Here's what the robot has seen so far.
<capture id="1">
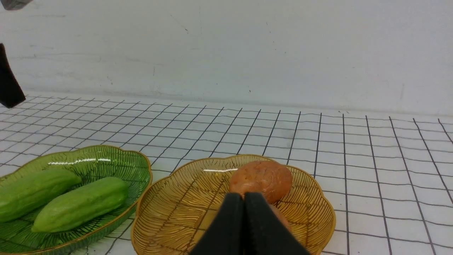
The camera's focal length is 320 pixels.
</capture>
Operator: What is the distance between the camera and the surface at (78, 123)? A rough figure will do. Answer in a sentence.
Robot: The camera is 31 inches from the surface at (78, 123).
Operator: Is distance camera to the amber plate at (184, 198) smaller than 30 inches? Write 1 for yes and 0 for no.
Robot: 1
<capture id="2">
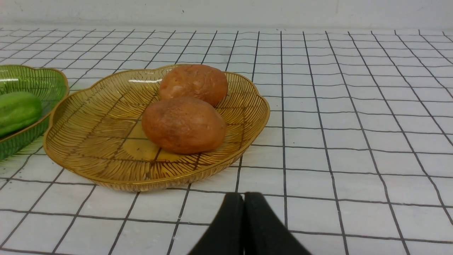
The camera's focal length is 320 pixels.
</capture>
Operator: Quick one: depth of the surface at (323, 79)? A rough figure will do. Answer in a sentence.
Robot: I'd say 20 inches.
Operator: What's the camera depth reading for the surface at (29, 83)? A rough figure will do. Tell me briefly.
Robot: Depth: 19 inches.
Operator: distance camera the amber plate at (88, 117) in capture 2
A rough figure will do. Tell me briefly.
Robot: 16 inches from the camera.
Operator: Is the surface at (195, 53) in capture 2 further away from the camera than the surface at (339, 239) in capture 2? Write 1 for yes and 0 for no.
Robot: 1
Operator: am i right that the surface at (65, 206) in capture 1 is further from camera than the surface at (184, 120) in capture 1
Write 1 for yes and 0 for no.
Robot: 0
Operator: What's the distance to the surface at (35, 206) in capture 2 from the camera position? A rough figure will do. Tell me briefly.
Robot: Depth: 12 inches.
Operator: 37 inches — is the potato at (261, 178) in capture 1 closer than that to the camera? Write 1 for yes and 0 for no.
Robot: 1
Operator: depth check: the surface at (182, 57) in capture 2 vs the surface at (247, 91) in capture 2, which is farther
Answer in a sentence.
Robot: The farther one is the surface at (182, 57) in capture 2.
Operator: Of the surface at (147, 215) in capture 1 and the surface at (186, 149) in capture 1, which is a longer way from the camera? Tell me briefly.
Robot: the surface at (186, 149) in capture 1
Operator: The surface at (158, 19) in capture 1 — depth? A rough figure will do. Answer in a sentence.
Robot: The camera is 31 inches from the surface at (158, 19) in capture 1.
